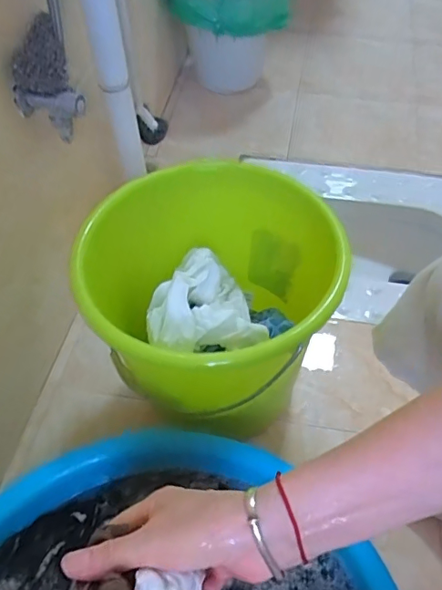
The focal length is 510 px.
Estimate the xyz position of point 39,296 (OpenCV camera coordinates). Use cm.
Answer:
(-27.6, 0.3, 79.7)

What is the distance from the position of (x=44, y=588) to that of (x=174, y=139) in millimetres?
937

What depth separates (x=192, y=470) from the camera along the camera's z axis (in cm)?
59.3

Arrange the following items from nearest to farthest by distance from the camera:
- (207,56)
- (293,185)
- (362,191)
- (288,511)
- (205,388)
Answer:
(288,511) → (205,388) → (293,185) → (362,191) → (207,56)

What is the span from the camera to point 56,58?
0.649 meters

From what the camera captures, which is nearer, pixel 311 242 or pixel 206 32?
pixel 311 242

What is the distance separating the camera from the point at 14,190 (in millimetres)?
724

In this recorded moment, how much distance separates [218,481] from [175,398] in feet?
0.360

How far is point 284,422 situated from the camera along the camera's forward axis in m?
0.767

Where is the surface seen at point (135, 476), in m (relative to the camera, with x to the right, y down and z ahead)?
(-0.101, 0.216, 0.607)

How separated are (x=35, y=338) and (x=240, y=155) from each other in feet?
2.068

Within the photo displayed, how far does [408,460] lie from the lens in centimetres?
29.0

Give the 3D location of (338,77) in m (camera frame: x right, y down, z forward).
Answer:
(0.311, -0.572, 1.334)

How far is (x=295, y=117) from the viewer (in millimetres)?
1220

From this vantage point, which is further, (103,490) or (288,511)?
(103,490)

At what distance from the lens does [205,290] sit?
67.6cm

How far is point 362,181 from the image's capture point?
110.6 cm

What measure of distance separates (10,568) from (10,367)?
0.313 m

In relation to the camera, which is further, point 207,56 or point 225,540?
point 207,56

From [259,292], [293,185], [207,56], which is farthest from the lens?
[207,56]

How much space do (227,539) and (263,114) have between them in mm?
1084

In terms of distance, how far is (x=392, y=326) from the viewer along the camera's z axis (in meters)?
0.513

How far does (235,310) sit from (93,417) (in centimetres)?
30.9
